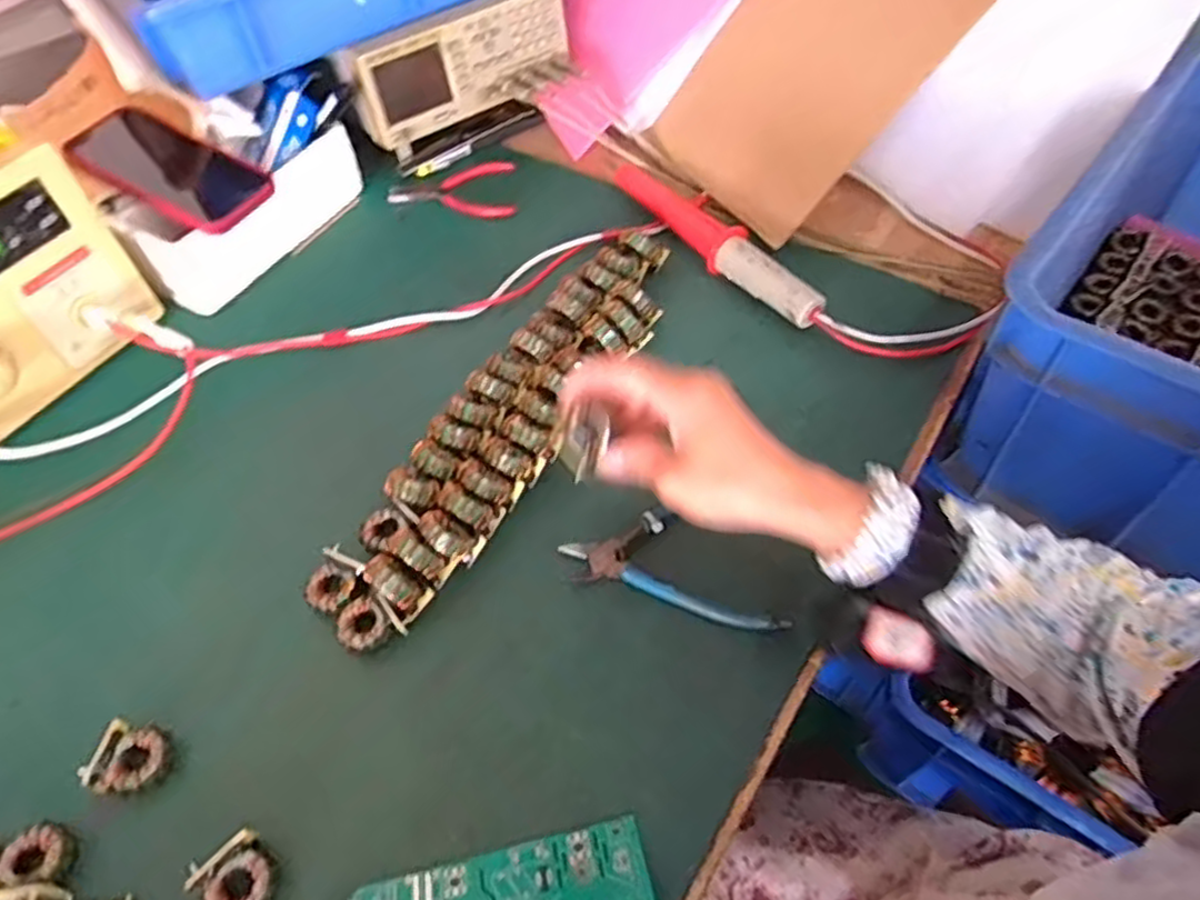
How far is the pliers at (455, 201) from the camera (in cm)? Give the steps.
Edges: (387, 200), (516, 167)
True size across the line of sight ≈ 13.1 cm
Size in pixels = √((516 - 387)² + (200 - 167)²) = 133 px
Focal length ≈ 760 px
Depth = focal length · true size / size in pixels = 760 · 13.1 / 133 = 74.9 cm
